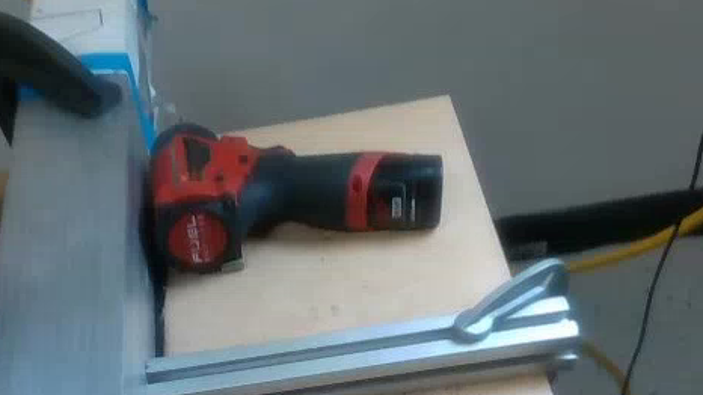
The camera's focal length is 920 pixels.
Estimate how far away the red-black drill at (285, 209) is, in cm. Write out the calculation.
Actual size ≈ 18.1 cm
Opposite edges: (152, 192), (429, 228)
Size in the image = sqrt((429 - 152)^2 + (228 - 192)^2) = 279 px
Depth = focal length * actual size / size in the image = 920 * 18.1 / 279 = 59.7 cm
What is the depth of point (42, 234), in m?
0.537
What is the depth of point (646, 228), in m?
1.506
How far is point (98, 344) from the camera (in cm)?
47.4
